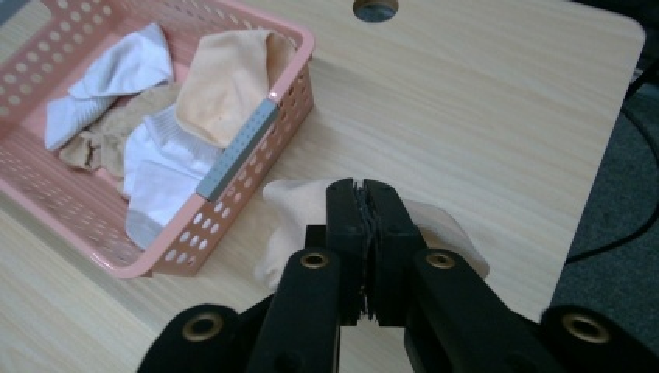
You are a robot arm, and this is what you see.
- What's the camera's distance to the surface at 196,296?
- Estimated at 10.6 inches.
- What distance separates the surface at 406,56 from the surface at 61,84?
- 14.6 inches or so.
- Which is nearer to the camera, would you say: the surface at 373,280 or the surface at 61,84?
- The surface at 373,280 is the nearer one.
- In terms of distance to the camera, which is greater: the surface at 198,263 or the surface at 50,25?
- The surface at 50,25 is the farther one.
